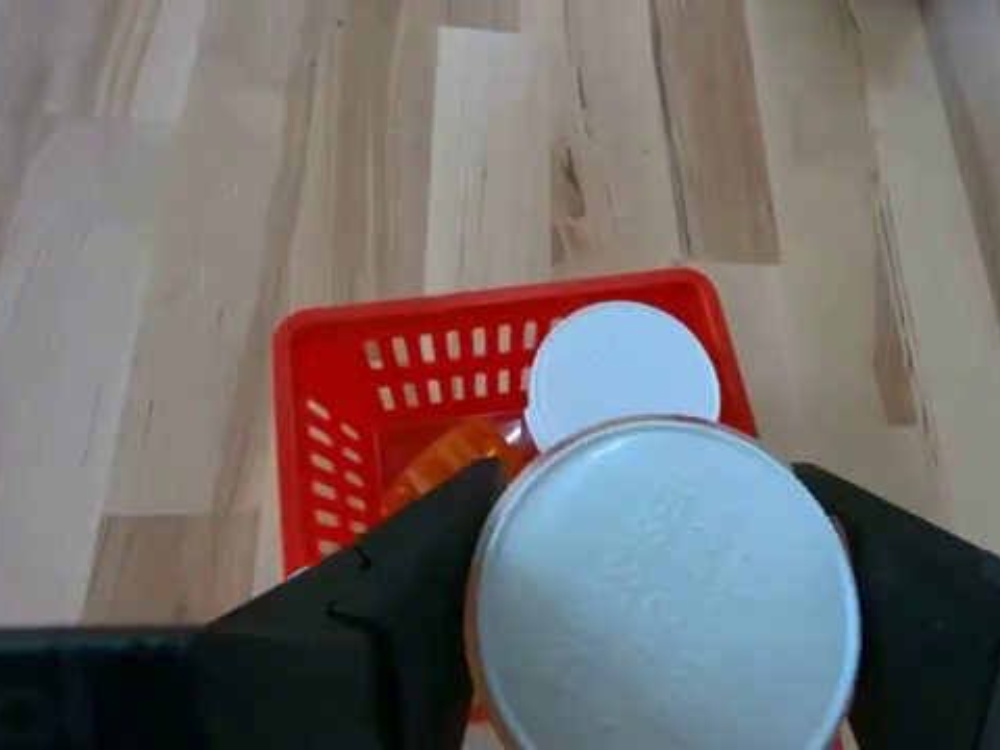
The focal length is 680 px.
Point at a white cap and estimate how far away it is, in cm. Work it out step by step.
Location: (667, 617)
Edges: (476, 583), (853, 583)
Size in the image = 853 − 476 = 377 px
Real size ≈ 4.2 cm
Depth = focal length × real size ÷ size in the image = 680 × 4.2 ÷ 377 = 7.6 cm
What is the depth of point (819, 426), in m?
0.238
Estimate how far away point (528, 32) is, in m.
0.276
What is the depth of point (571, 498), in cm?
7.6
